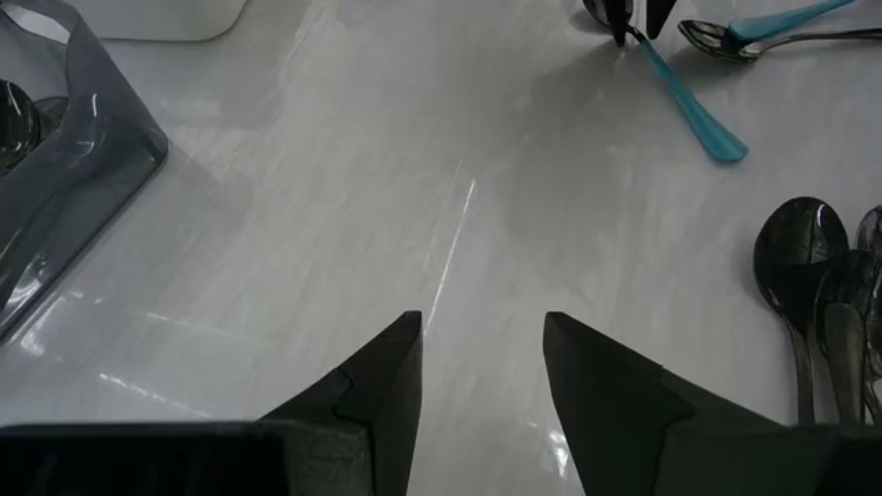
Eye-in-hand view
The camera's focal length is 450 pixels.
> How far the fingers are from the teal handle @ (721, 143)?
A: 17 in
B: 4 in
C: 8 in
C
> Gripper needs to go left or right to reach the black spoon @ (804, 239)?
A: left
B: right
B
> Would moving the gripper 6.7 in in its pointing direction leave it still before the black spoon @ (804, 239)?
A: No
B: Yes
A
